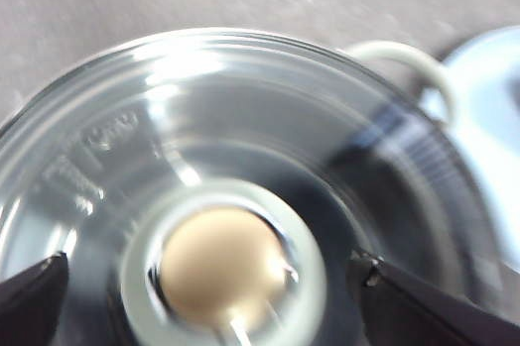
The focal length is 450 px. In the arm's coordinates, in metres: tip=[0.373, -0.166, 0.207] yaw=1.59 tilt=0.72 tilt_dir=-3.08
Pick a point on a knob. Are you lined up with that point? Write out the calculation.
Knob: at (222, 266)
Spot straight below the gripper: (211, 270)
Error right in the picture ~ 0.003 m
Error up in the picture ~ 0.001 m
Picture right, in the arm's axes = (cos(yaw), sin(yaw)) = (cos(1.59), sin(1.59)) = (-0.019, 1.000)
Picture up, in the arm's axes = (-sin(yaw), cos(yaw)) = (-1.000, -0.019)
Move = error right * picture right + error up * picture up = 0.003 * (-0.019, 1.000) + 0.001 * (-1.000, -0.019) = (-0.001, 0.003) m
Goal = tip + move = (0.373, -0.166) + (-0.001, 0.003) = (0.372, -0.163) m
Distance to move = sqrt((-0.001)**2 + 0.003**2) = 0.003 m
Lined up (within 0.02 m)? 0.003 < 0.02, so yes
